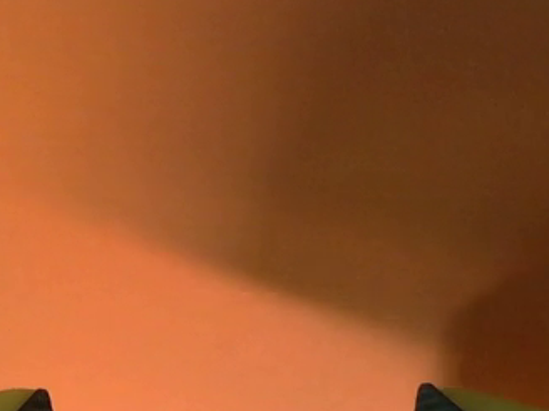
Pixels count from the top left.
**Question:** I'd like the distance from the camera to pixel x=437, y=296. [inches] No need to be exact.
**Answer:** 4 in

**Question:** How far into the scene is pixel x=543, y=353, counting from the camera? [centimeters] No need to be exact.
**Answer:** 9 cm

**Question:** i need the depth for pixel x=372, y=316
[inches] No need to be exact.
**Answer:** 4 in

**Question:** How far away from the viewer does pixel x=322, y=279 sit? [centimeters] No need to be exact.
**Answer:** 11 cm

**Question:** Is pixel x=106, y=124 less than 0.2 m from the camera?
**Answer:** Yes

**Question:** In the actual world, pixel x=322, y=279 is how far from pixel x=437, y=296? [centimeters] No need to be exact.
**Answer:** 2 cm

